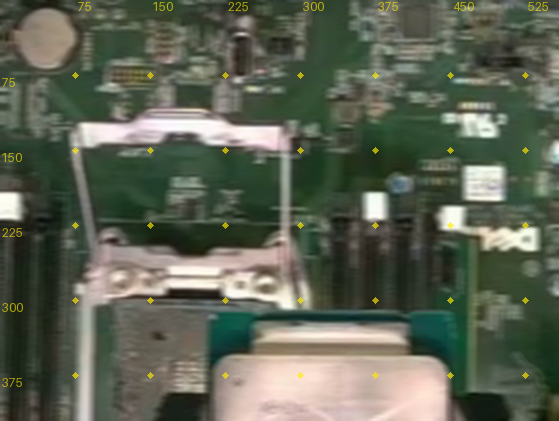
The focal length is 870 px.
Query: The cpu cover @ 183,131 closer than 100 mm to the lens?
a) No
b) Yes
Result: a
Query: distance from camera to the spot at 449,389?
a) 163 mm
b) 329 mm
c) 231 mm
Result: a
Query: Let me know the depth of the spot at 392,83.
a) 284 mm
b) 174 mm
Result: a
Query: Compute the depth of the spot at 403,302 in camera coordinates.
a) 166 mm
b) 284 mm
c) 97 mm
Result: b
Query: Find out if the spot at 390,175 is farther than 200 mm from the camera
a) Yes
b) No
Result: a
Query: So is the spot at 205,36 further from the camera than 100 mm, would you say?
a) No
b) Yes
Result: b
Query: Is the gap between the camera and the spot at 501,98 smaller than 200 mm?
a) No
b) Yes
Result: a
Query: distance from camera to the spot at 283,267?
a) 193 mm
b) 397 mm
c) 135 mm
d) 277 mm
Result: d
